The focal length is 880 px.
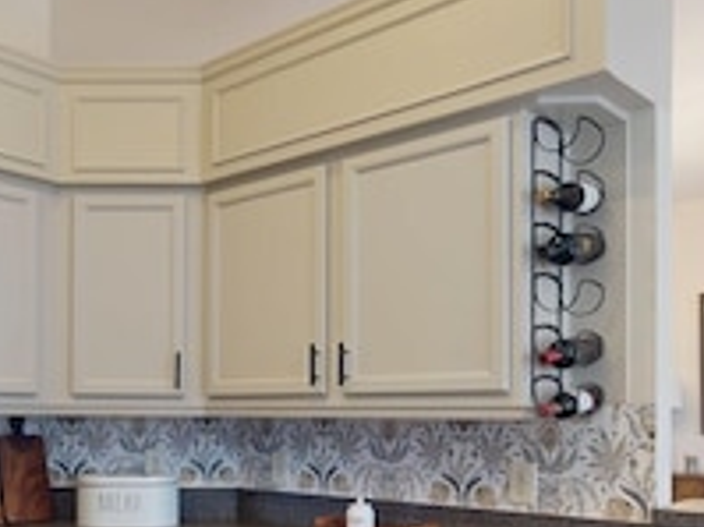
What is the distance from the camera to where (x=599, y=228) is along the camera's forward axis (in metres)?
2.60

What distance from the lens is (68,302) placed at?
2.86m

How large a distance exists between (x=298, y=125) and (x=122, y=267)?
75 cm

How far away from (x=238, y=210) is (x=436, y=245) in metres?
0.74

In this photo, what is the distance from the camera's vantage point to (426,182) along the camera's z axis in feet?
8.40

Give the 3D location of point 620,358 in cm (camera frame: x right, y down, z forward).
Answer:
(70, 27, 250)

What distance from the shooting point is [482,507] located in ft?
8.79

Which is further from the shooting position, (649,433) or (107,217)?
(107,217)

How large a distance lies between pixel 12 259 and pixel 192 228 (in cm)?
61

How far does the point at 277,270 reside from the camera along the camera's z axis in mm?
2809

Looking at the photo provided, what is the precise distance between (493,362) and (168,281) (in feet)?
3.79

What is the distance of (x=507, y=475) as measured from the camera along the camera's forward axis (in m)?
2.66

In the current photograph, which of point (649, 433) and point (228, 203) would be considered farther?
point (228, 203)

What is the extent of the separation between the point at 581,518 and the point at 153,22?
2.45 meters

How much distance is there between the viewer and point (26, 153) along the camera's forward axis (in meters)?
2.79

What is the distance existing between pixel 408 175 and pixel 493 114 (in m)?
0.27

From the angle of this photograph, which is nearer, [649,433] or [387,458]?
[649,433]

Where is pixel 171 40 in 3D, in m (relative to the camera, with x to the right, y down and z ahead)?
(-0.78, -0.90, 3.77)

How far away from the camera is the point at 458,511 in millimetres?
2719

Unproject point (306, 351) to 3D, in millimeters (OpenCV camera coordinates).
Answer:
(-155, 278, 2700)

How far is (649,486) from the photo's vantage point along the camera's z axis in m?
2.41
